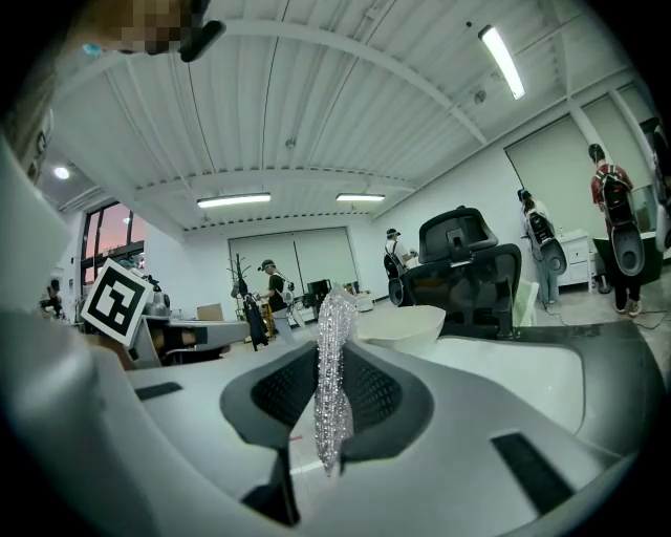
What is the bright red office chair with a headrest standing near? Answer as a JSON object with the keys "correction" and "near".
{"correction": "The office chair with a headrest is black, not bright red.", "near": "a white rounded surface"}

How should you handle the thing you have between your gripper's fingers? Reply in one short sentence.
Hold it gently but steadily, so its sparkly surface isn't scraped and it doesn't slip out.

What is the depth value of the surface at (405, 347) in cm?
39 centimetres

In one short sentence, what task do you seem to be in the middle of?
I seem to be picking up or moving a small glittery item with my gripper.

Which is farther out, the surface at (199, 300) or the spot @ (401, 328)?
the surface at (199, 300)

